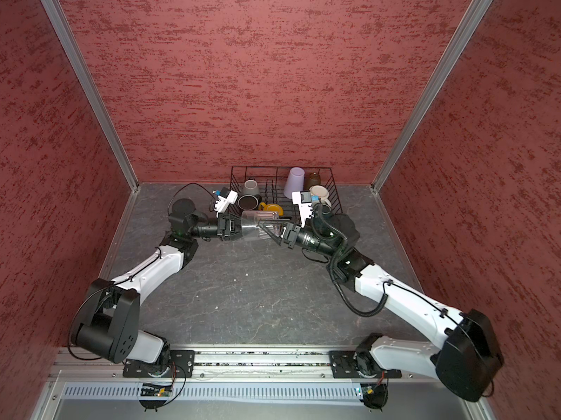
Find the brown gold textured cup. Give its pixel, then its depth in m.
(314, 178), 1.129 m
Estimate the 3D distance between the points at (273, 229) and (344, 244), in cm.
17.7
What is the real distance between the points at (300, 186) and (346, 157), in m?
0.26
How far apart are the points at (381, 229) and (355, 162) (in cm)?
32.8
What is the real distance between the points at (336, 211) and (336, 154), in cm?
28.2
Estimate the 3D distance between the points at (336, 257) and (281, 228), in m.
0.18
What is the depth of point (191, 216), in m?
0.63
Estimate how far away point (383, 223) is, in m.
1.12
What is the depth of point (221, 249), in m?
1.01
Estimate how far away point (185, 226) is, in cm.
63.1
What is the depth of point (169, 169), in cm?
120.7
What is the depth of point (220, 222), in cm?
66.2
